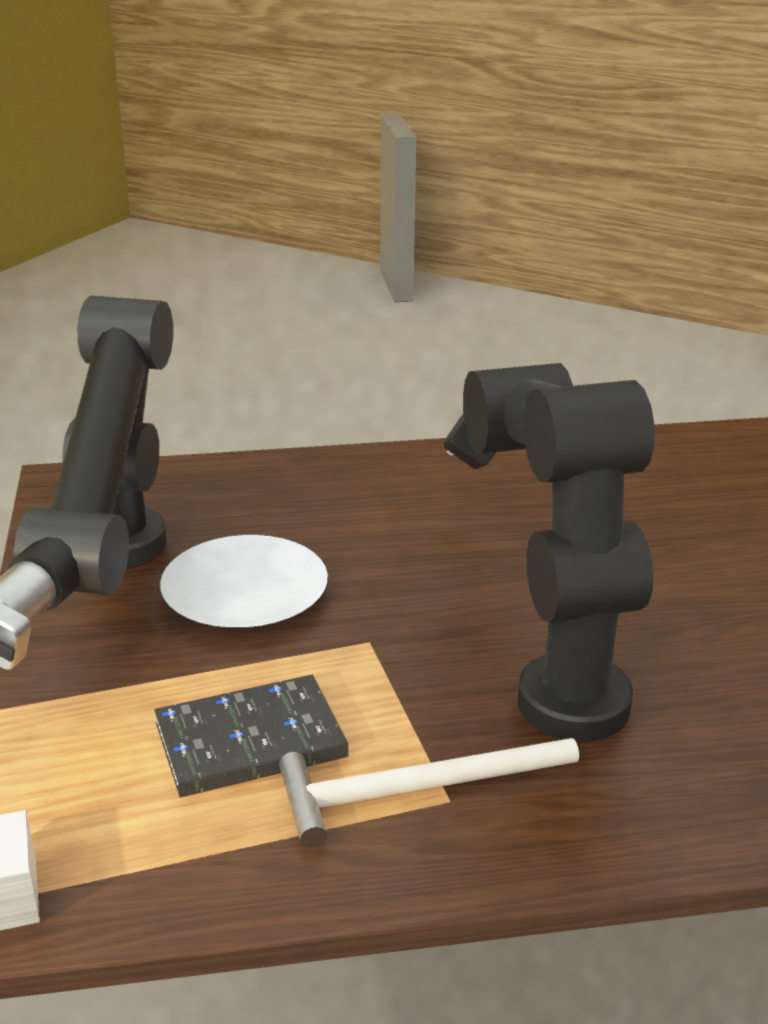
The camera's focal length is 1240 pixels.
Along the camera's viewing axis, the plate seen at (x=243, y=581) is 1.59 m out.
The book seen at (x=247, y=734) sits 1.31 m from the camera.
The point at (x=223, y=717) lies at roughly 1.34 m from the camera.
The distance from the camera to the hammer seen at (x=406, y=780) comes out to 1.25 m.
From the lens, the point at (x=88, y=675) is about 1.43 m away.
